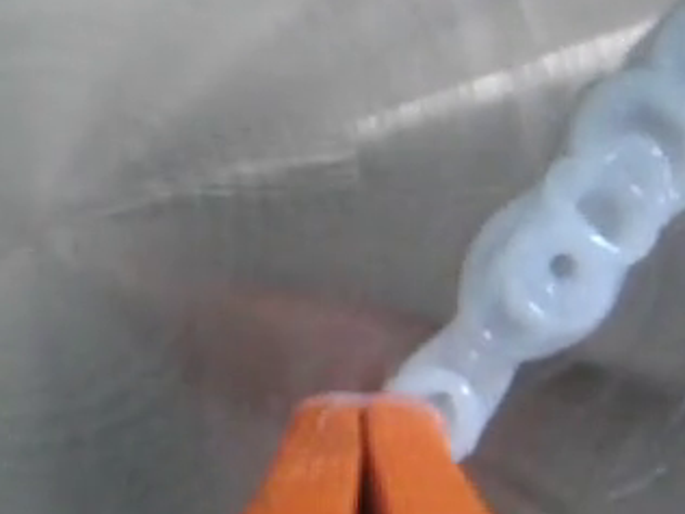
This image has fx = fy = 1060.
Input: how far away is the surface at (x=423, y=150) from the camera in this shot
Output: 13.7 cm
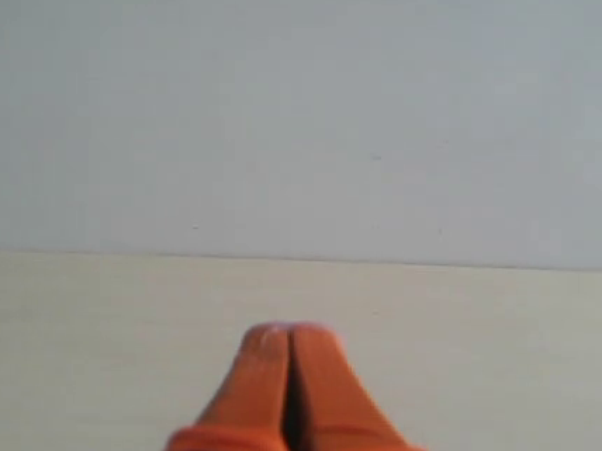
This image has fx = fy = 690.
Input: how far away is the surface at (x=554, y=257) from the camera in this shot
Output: 73.1 cm
